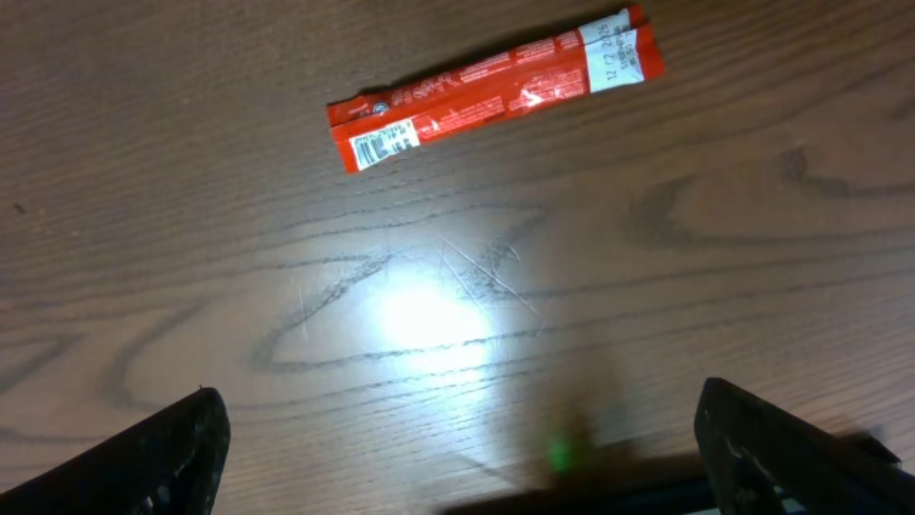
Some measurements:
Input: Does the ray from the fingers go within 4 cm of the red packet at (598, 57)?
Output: No.
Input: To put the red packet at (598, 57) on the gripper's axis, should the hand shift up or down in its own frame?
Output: Up.
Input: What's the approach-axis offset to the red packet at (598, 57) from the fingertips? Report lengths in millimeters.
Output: 158 mm.
